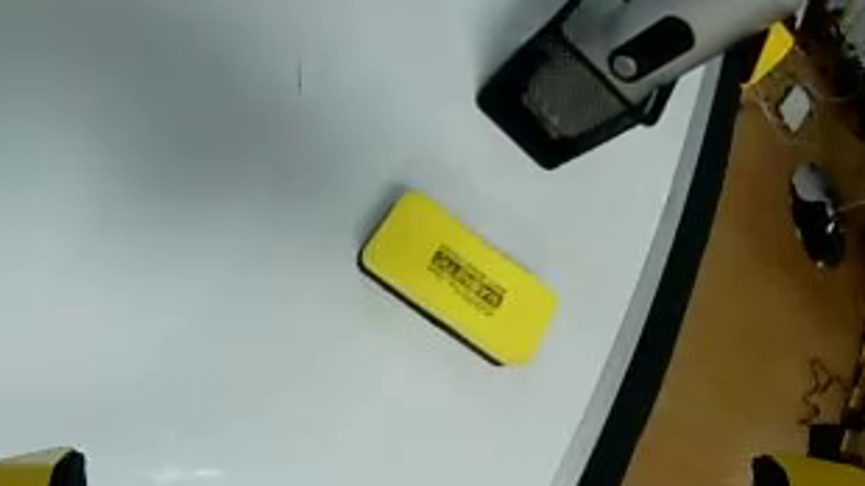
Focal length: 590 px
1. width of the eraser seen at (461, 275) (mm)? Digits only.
54
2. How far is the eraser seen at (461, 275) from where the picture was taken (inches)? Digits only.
12.3
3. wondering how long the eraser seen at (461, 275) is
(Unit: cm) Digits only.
11.3
